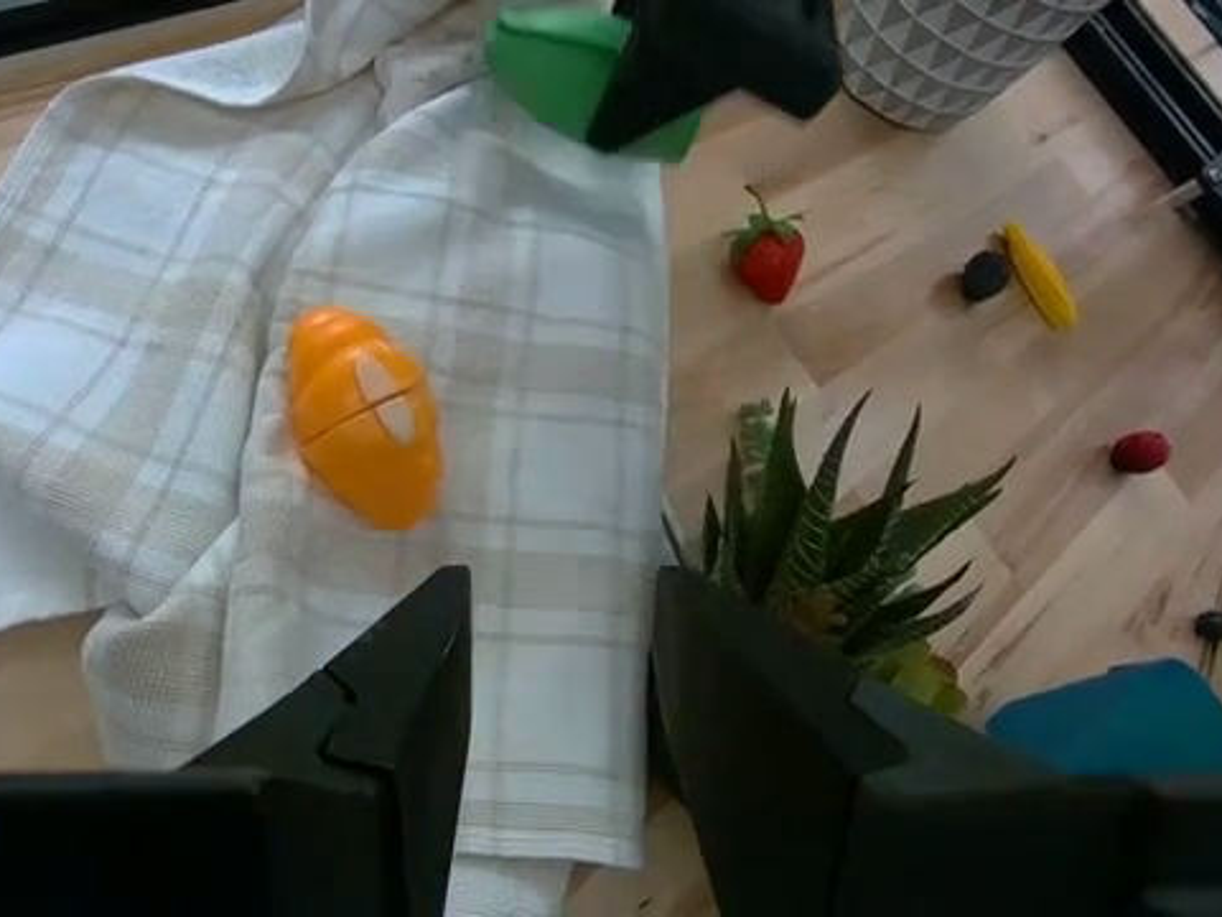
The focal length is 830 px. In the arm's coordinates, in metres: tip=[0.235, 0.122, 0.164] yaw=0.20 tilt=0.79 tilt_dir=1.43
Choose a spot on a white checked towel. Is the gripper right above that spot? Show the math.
White checked towel: pixel (166, 434)
Where the gripper would land: (354, 722)
Error right in the image: about -0.068 m
Error up in the image: about 0.082 m
Image right, in the arm's axes = (cos(yaw), sin(yaw)) = (cos(0.20), sin(0.20)) = (0.980, 0.199)
Image up, in the arm's axes = (-sin(yaw), cos(yaw)) = (-0.199, 0.980)
Move = error right * image right + error up * image up = -0.068 * (0.980, 0.199) + 0.082 * (-0.199, 0.980) = (-0.083, 0.067) m
New position = tip + move = (0.235, 0.122) + (-0.083, 0.067) = (0.152, 0.189) m
Length of the move = sqrt((-0.083)^2 + 0.067^2) = 0.107 m
Lined up (within 0.02 m)? 0.107 >= 0.02, so no
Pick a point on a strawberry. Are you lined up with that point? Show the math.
Strawberry: pixel (767, 250)
Where the gripper would land: (354, 722)
Error right in the image: about 0.167 m
Error up in the image: about 0.206 m
Image right, in the arm's axes = (cos(yaw), sin(yaw)) = (cos(0.20), sin(0.20)) = (0.980, 0.199)
Image up, in the arm's axes = (-sin(yaw), cos(yaw)) = (-0.199, 0.980)
Move = error right * image right + error up * image up = 0.167 * (0.980, 0.199) + 0.206 * (-0.199, 0.980) = (0.123, 0.235) m
New position = tip + move = (0.235, 0.122) + (0.123, 0.235) = (0.358, 0.357) m
Length of the move = sqrt(0.123^2 + 0.235^2) = 0.265 m
Lined up (within 0.02 m)? 0.265 >= 0.02, so no
